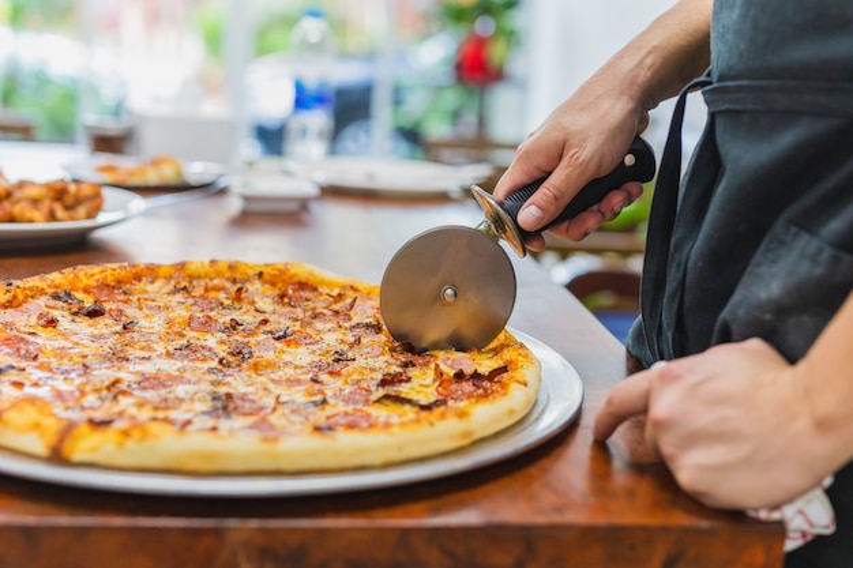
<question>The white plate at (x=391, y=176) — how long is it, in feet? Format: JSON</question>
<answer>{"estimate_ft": 0.8}</answer>
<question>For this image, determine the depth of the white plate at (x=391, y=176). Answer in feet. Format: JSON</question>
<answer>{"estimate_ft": 6.1}</answer>
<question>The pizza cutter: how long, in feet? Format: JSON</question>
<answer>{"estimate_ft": 0.7}</answer>
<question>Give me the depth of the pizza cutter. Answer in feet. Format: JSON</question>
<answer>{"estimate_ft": 3.3}</answer>
